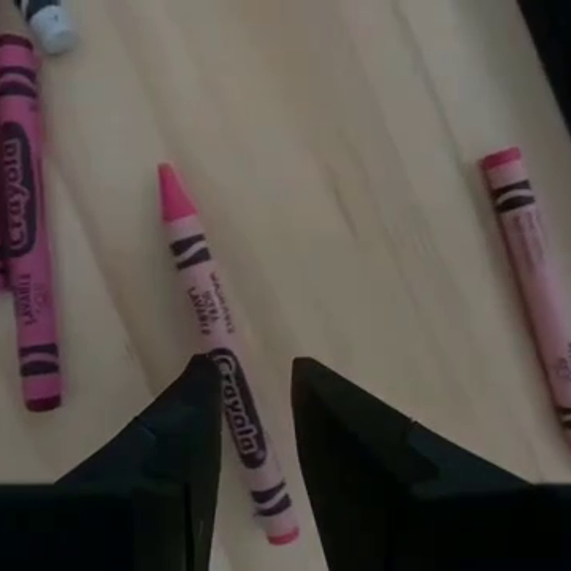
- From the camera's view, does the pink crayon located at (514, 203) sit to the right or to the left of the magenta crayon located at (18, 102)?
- Right
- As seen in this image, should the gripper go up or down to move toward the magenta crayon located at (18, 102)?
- Up
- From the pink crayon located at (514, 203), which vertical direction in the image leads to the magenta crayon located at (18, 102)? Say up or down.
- Up
